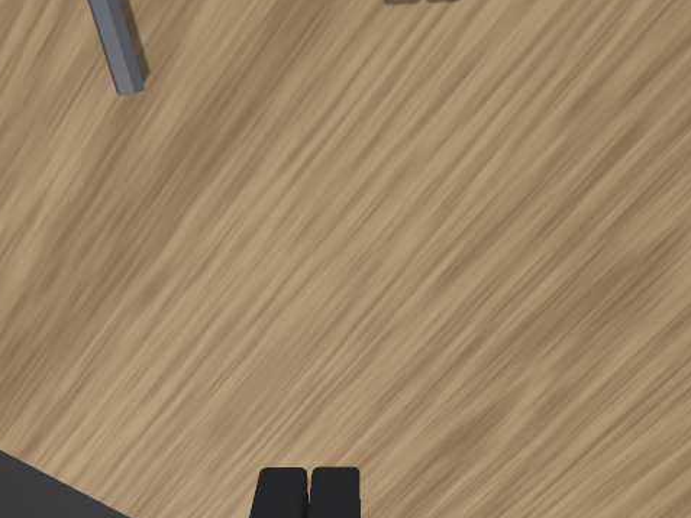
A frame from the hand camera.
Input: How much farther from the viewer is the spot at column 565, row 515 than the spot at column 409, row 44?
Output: Looks like 6.9 centimetres.
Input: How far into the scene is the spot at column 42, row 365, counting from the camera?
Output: Roughly 21.4 centimetres from the viewpoint.
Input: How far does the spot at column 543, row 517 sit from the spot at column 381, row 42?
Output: Somewhere around 18.7 centimetres.
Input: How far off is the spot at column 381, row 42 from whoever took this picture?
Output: About 17.6 centimetres.
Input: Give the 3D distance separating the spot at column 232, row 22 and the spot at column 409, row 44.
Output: That's roughly 4.9 centimetres.
